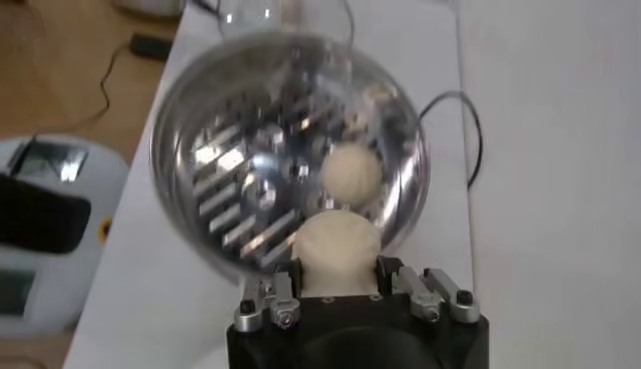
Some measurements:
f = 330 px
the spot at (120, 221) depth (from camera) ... 19.7 in
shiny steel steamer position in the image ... (200, 130)
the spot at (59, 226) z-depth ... 35.6 in
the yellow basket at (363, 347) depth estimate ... no yellow basket in this image
